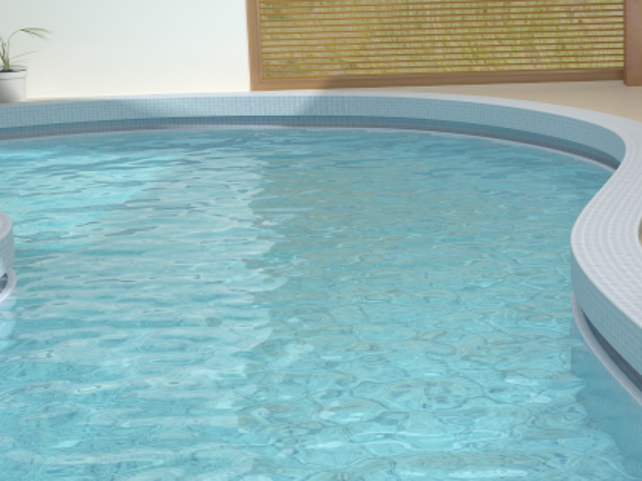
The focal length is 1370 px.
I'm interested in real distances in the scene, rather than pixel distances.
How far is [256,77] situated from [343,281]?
736 cm

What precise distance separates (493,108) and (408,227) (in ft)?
12.1

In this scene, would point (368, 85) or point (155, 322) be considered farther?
point (368, 85)

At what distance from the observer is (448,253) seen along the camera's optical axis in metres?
8.29

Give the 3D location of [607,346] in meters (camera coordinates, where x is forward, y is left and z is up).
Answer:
(6.36, -1.34, -0.49)

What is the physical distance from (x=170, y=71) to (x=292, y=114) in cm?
171

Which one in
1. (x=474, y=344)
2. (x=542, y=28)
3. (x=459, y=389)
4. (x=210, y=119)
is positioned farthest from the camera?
(x=542, y=28)

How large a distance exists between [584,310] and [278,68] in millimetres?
18867

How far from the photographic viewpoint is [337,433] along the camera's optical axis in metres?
5.46

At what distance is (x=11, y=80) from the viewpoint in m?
14.3

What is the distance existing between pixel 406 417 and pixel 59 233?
4.40m

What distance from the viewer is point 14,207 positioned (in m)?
10.4

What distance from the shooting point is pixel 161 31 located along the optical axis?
48.0ft

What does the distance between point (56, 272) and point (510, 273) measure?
2.71m

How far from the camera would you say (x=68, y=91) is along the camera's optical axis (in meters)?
14.9

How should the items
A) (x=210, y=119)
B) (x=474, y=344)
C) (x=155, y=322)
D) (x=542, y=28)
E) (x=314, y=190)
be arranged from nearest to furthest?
(x=474, y=344)
(x=155, y=322)
(x=314, y=190)
(x=210, y=119)
(x=542, y=28)

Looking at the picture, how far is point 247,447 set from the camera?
17.6ft

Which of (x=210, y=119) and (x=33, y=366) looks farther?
(x=210, y=119)

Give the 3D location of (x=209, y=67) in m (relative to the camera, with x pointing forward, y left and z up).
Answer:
(14.66, 1.19, 1.86)

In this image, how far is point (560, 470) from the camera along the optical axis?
497cm

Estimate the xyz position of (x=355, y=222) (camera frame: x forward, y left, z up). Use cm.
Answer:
(929, -24, 12)

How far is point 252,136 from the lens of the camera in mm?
13398

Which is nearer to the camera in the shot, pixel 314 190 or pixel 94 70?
pixel 314 190
